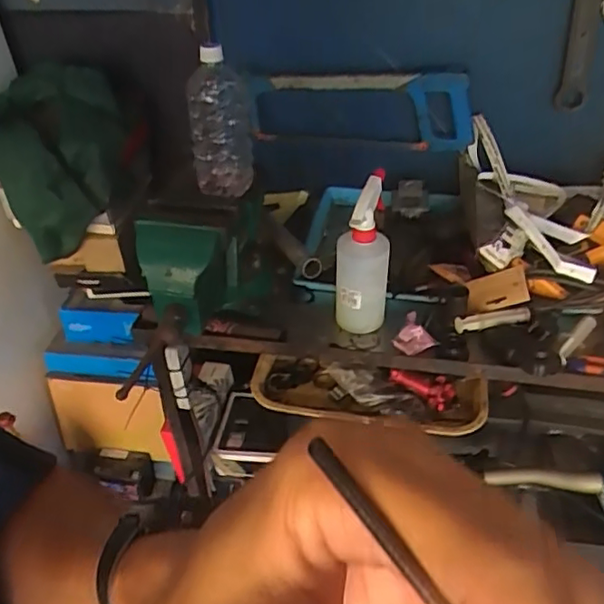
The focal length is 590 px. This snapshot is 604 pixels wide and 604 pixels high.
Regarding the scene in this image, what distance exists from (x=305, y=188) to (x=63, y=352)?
59.1cm

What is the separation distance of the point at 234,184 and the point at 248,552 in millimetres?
782

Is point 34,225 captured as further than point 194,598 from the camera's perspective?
Yes

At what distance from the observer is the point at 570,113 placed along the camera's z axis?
0.916 metres

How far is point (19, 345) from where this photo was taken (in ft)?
3.819

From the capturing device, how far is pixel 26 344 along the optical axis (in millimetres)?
1173

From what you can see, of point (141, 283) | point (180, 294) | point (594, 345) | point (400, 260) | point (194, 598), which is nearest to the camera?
point (194, 598)

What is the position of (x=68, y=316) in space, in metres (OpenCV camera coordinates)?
(-0.470, 0.028, 1.184)

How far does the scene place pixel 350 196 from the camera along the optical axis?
1122 mm

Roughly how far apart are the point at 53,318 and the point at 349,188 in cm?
64.1

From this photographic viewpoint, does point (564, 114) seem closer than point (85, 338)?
Yes

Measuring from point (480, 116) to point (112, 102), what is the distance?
0.612m

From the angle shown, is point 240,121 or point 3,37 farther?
point 3,37

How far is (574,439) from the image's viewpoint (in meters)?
0.951

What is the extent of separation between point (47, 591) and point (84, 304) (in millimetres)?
978

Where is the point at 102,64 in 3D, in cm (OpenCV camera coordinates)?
(-33.1, -39.5, 97.9)

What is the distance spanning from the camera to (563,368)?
2.534ft

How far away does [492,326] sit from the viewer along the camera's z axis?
0.833 metres

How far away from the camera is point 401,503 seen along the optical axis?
123mm

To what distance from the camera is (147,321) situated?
2.842 ft

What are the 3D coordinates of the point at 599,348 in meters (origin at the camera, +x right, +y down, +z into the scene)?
(0.424, 0.067, 0.839)

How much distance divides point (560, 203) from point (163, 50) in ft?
2.209

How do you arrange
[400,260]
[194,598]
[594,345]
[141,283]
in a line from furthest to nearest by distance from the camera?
1. [141,283]
2. [400,260]
3. [594,345]
4. [194,598]
